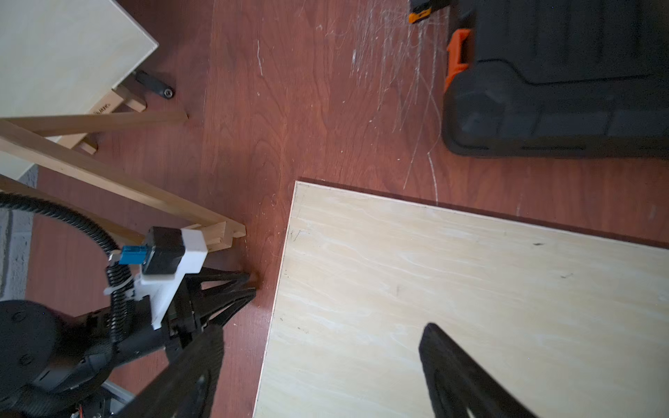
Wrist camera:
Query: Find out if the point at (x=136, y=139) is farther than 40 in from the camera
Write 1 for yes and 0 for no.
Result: 0
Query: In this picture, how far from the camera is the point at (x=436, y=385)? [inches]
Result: 3.3 in
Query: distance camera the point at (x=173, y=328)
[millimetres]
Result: 249 mm
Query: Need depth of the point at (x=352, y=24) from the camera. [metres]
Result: 0.289 m
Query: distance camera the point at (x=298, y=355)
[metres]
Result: 0.298 m
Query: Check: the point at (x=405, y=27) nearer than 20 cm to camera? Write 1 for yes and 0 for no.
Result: 0
